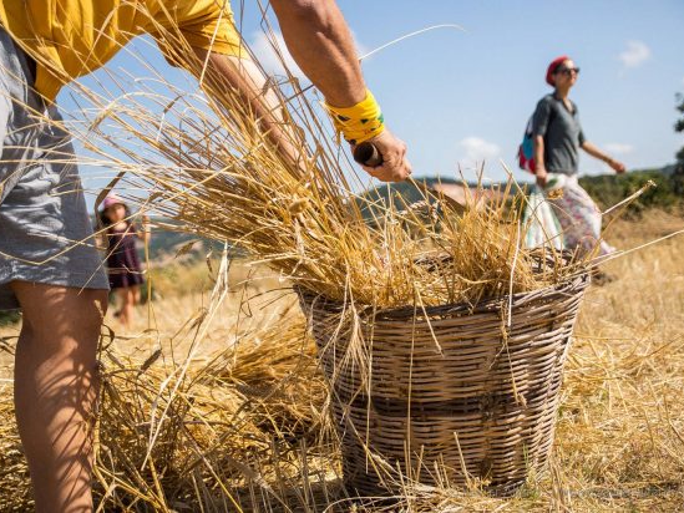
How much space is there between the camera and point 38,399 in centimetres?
121

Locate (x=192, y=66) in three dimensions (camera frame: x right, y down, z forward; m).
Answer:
(-0.31, -0.39, 1.42)

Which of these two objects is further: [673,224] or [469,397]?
[673,224]

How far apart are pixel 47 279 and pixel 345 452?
0.70m

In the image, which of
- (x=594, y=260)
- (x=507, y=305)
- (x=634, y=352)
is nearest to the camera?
(x=507, y=305)

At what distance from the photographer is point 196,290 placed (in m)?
7.33

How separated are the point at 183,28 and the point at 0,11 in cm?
44

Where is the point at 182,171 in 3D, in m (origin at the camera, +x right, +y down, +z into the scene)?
(-0.31, -0.17, 1.36)

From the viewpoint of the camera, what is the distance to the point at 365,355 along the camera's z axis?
4.16 feet

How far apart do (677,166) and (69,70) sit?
12.1 metres

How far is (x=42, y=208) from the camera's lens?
1216 mm

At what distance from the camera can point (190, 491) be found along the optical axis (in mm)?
1581

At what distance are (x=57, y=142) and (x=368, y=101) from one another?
1.94ft

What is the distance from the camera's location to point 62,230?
1223 millimetres

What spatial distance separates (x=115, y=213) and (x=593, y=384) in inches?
131

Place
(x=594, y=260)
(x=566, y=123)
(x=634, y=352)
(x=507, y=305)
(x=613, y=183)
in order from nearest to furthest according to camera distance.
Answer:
(x=507, y=305)
(x=594, y=260)
(x=634, y=352)
(x=566, y=123)
(x=613, y=183)

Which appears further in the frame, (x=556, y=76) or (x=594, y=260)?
(x=556, y=76)

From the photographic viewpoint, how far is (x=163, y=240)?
1537mm

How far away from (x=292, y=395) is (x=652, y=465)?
87cm

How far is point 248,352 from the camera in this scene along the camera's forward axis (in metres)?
2.14

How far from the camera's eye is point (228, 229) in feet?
4.47

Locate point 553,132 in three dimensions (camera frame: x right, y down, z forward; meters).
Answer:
(1.31, -0.77, 4.23)

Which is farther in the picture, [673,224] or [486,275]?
[673,224]
